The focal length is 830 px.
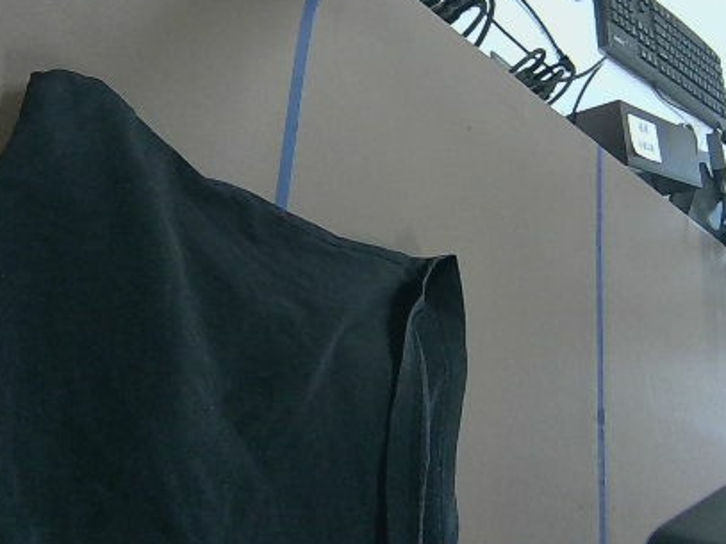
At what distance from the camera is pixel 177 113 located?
444 mm

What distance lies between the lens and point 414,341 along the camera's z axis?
0.551 metres

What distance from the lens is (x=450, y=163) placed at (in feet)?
2.090

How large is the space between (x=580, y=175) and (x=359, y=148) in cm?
31.9

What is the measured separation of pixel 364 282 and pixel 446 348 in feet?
0.270

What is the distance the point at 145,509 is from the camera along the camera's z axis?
38.5 cm

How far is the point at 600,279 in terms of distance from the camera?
79.7 centimetres

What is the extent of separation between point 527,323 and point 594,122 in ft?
1.378

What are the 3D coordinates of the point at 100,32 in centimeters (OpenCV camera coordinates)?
(-13.5, -12.3, 41.3)

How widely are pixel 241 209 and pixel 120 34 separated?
11.5cm

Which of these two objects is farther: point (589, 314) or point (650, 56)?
point (650, 56)

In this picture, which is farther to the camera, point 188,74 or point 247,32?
point 247,32

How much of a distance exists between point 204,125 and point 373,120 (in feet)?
0.495

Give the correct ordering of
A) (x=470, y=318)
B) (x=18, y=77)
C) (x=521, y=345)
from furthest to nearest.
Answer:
(x=521, y=345)
(x=470, y=318)
(x=18, y=77)

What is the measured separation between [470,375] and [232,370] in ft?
0.749

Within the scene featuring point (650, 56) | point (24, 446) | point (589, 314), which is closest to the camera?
point (24, 446)

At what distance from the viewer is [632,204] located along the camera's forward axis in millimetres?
882

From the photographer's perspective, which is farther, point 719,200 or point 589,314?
point 719,200

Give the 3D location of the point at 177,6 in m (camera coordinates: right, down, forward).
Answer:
(-0.104, -0.149, 0.453)

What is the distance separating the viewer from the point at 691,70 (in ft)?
4.474

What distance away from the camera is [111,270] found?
0.390 metres

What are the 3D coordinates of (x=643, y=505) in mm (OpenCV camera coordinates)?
(253, 212, 789)

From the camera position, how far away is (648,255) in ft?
2.929
